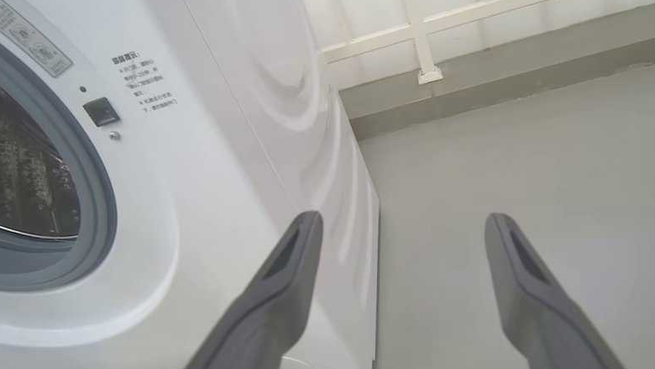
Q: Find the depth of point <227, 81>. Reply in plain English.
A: The estimated depth of point <227, 81> from the camera is 15.2 inches.
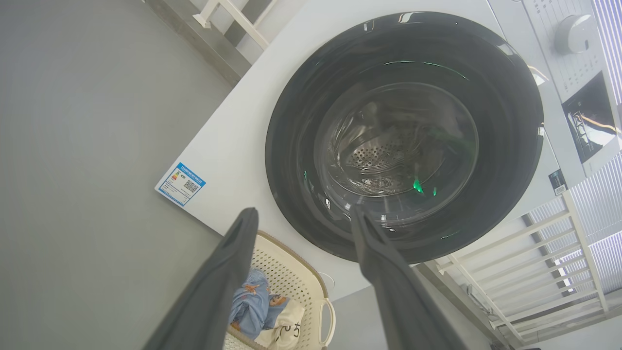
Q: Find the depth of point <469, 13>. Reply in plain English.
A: The estimated depth of point <469, 13> from the camera is 12.9 inches.
